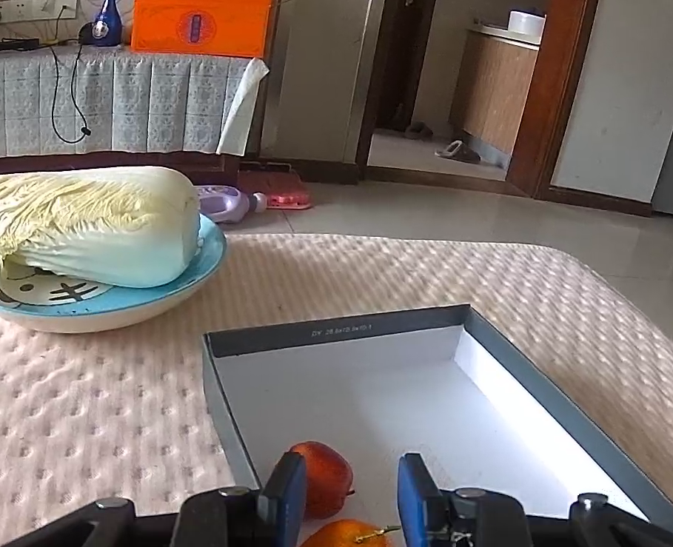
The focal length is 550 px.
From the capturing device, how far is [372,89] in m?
2.104

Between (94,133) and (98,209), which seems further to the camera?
(94,133)

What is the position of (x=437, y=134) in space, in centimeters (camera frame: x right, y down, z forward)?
(65.2, -92.6, 353.0)

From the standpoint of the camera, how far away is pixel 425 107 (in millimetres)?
3453

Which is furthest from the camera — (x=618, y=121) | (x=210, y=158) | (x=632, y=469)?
(x=618, y=121)

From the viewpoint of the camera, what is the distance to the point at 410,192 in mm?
2373

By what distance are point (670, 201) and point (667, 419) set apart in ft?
10.379

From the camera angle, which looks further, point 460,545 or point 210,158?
point 210,158

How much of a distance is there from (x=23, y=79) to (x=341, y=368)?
153.9 cm

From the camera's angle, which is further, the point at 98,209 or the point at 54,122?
the point at 54,122

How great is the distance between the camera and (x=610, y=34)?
2.240m

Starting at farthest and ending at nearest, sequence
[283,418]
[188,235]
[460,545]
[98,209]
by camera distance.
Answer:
1. [188,235]
2. [98,209]
3. [283,418]
4. [460,545]

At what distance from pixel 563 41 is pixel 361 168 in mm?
1160

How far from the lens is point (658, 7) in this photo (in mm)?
2211

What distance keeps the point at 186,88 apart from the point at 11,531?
1.523 m

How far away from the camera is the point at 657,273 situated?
212.3 centimetres

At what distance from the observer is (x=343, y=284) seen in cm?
44.3

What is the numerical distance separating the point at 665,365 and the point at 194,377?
1.229 ft

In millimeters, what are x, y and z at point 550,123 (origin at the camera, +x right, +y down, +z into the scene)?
(1005, -737, 2435)

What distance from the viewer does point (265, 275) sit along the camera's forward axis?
432 mm

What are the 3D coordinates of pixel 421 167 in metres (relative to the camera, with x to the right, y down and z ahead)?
(0.418, -0.532, 2.702)

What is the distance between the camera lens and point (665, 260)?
2313mm

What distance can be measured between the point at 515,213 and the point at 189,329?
225.8 cm
